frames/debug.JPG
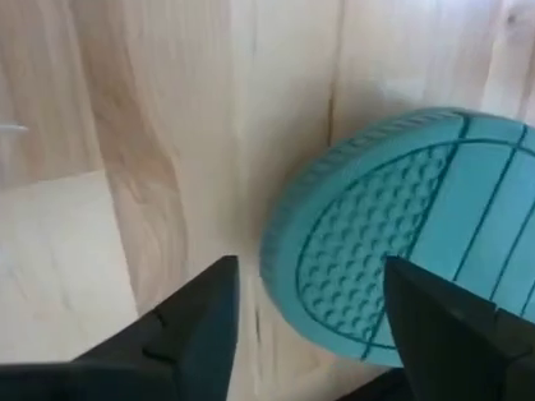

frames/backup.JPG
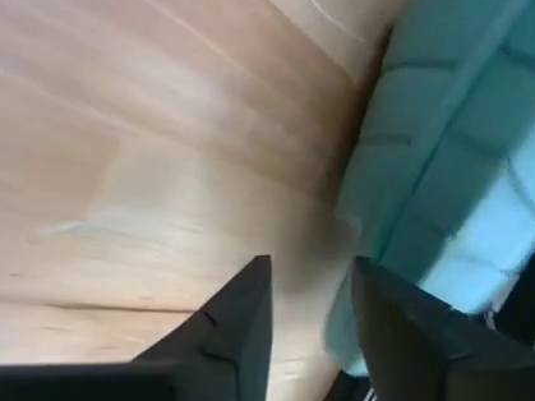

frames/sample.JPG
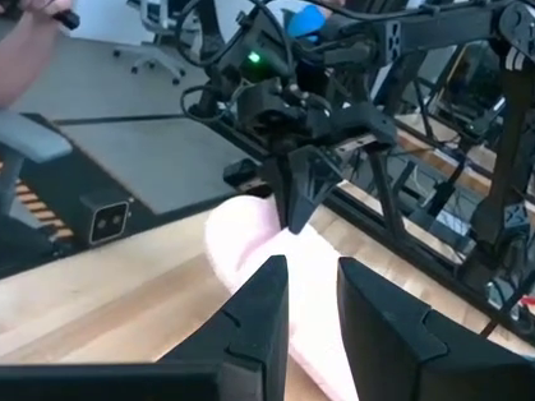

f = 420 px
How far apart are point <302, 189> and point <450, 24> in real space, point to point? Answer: 25.5 cm
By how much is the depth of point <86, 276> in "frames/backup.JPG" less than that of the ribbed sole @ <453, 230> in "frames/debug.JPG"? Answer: 4.7 cm
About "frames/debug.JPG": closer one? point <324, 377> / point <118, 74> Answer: Point <118, 74>
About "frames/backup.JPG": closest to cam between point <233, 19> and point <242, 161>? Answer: Point <233, 19>
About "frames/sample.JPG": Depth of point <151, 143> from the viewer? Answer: 267.7 cm
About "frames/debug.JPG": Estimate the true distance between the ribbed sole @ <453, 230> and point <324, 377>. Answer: 11.7 cm
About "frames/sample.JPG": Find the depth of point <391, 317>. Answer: 7.0 cm
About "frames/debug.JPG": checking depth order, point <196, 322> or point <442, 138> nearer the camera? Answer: Point <196, 322>
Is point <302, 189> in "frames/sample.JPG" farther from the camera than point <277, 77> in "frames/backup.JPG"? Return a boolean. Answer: True
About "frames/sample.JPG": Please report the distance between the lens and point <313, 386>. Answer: 39.9 cm
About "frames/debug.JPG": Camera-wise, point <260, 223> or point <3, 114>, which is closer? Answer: Point <3, 114>
